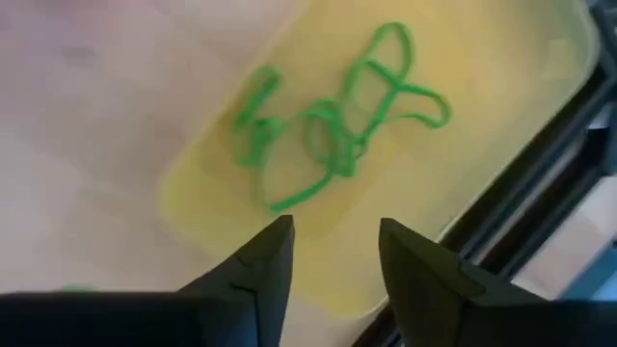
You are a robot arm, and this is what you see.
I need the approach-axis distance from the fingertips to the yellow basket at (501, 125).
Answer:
Around 136 millimeters to go.
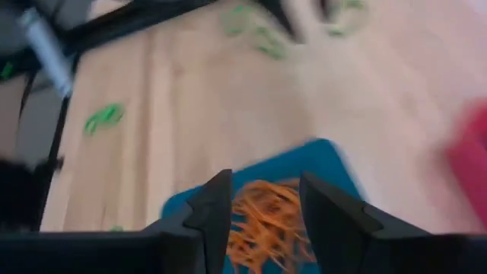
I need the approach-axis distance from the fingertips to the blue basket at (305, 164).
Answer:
Around 137 millimeters to go.
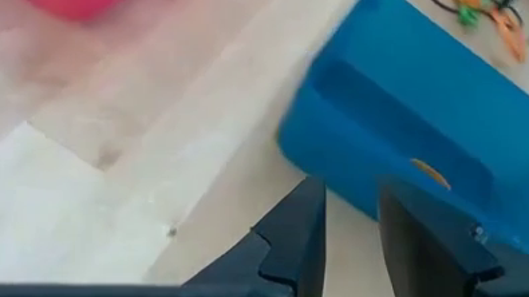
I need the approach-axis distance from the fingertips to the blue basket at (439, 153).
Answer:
Around 210 millimeters to go.
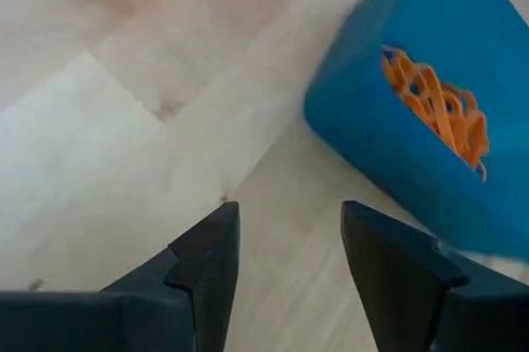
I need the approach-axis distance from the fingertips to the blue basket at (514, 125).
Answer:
Around 170 millimeters to go.
